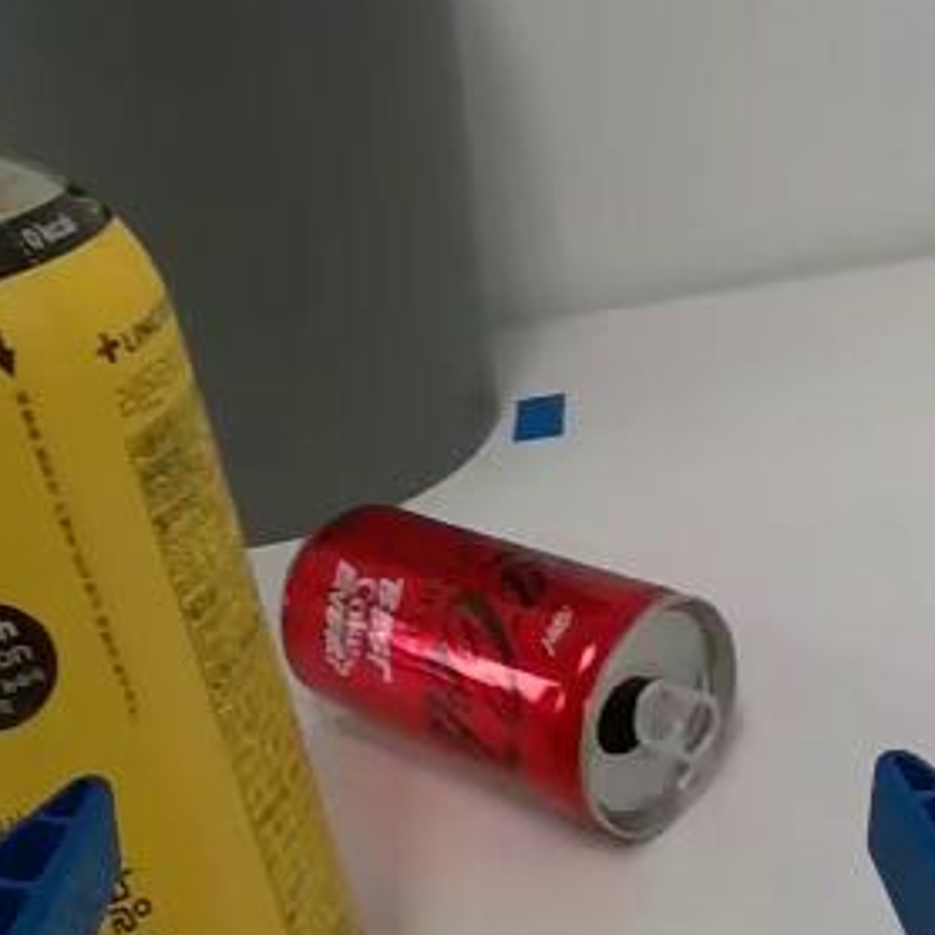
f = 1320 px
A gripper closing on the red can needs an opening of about 48 mm.
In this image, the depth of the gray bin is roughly 375 mm.
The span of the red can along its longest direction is 113 mm.
